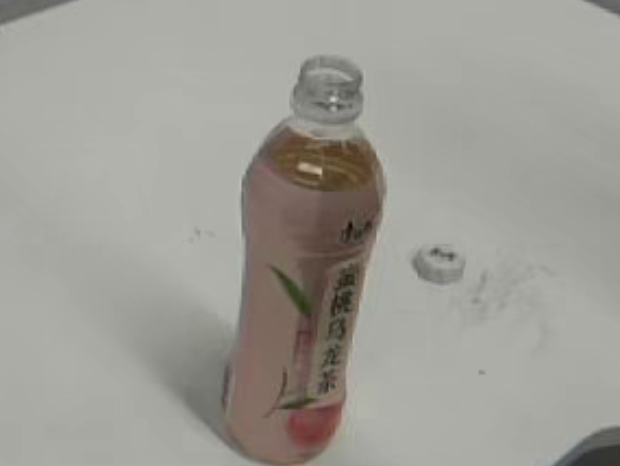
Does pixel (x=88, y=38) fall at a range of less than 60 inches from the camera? yes
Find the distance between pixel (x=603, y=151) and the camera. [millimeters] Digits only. 828
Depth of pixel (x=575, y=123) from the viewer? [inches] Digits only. 33.7
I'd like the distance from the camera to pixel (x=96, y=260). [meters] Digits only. 0.652
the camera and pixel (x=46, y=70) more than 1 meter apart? no
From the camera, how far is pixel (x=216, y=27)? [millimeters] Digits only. 914
